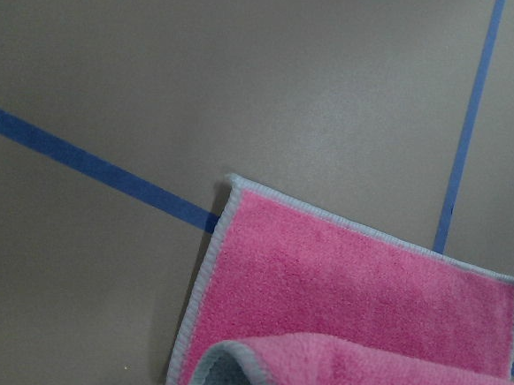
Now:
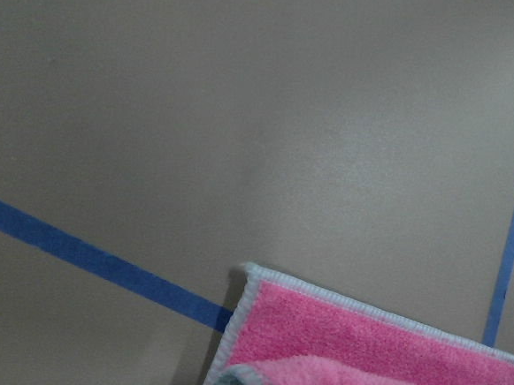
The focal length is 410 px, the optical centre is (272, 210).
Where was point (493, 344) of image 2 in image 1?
[442, 251]
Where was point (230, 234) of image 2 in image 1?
[214, 151]
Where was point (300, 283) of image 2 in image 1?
[276, 194]
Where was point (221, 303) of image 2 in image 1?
[209, 209]
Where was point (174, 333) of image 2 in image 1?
[170, 232]
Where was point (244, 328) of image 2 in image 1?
[230, 229]
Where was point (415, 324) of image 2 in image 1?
[375, 231]
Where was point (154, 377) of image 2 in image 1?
[155, 268]
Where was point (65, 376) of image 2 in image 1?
[79, 265]
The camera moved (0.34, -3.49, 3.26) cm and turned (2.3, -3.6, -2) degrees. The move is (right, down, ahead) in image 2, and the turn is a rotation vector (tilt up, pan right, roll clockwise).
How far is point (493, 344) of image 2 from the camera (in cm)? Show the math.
In image 1: (442, 251)
Lens distortion: small
Without the rotation = (442, 251) rotated by (-2.3, 3.6, 2) degrees = (472, 276)
Parallax in y = 276 - 344 = -68 px
Pixels from centre = 276 - 210 = 66 px
Depth = (focal length × move down - pixels from centre × move ahead) / parallax = (410 × (-3.49) - 66 × 3.26) / (-68) = (-1430.9 - 215.16) / (-68) = -1646.06 / (-68) = 24.2 cm
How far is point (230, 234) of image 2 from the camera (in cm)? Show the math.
In image 1: (214, 151)
Lens distortion: small
Without the rotation = (214, 151) rotated by (-2.3, 3.6, 2) degrees = (242, 167)
Parallax in y = 167 - 234 = -67 px
Pixels from centre = 167 - 210 = -43 px
Depth = (focal length × move down - pixels from centre × move ahead) / parallax = (410 × (-3.49) - (-43) × 3.26) / (-67) = (-1430.9 - (-140.18)) / (-67) = -1290.72 / (-67) = 19.3 cm
